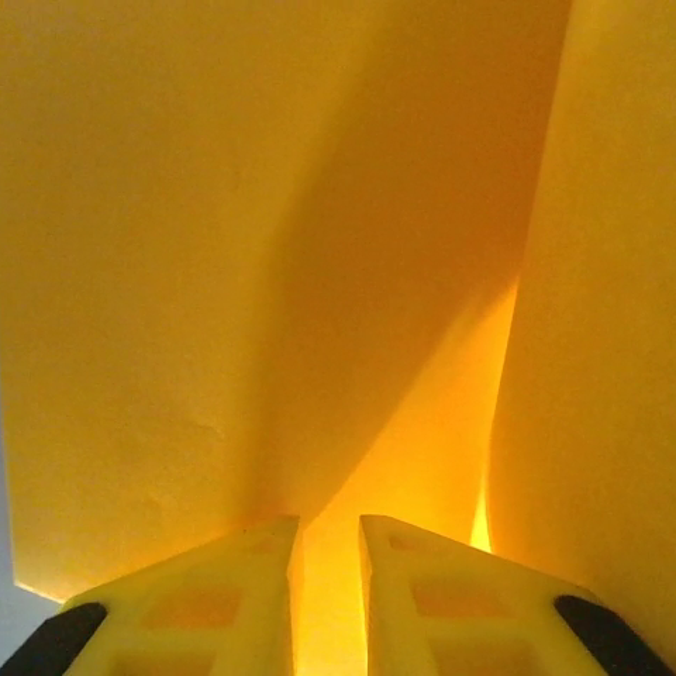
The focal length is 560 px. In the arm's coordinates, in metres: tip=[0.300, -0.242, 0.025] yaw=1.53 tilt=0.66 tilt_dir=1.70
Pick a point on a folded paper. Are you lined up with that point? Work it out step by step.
Folded paper: at (221, 254)
Going straight down, the gripper lands at: (308, 524)
Offset right in the picture ~ -0.011 m
Offset up in the picture ~ 0.050 m
Picture right, in the arm's axes = (cos(yaw), sin(yaw)) = (cos(1.53), sin(1.53)) = (0.041, 0.999)
Picture up, in the arm's axes = (-sin(yaw), cos(yaw)) = (-0.999, 0.041)
Move = offset right * picture right + offset up * picture up = -0.011 * (0.041, 0.999) + 0.050 * (-0.999, 0.041) = (-0.050, -0.009) m
New position = tip + move = (0.300, -0.242) + (-0.050, -0.009) = (0.250, -0.251) m
Length of the move = sqrt((-0.050)**2 + (-0.009)**2) = 0.051 m
Lined up (within 0.02 m)? 0.051 >= 0.02, so no
